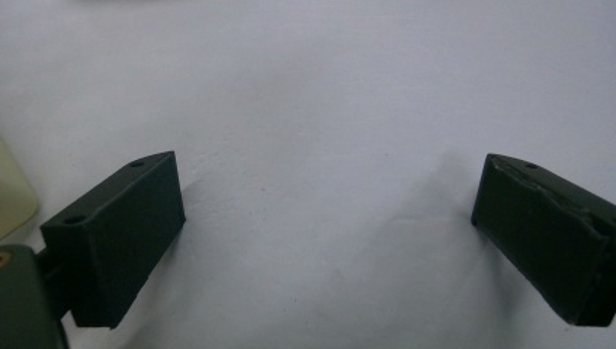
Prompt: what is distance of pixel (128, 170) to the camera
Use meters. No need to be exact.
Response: Roughly 0.08 m

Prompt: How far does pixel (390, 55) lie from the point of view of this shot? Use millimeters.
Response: Roughly 127 mm

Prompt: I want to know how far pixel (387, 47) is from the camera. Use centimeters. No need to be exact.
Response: Roughly 13 cm

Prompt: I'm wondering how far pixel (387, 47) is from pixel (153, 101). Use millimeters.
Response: Roughly 94 mm

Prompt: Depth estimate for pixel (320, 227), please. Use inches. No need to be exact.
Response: Roughly 4 in

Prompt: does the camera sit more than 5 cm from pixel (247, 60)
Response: Yes

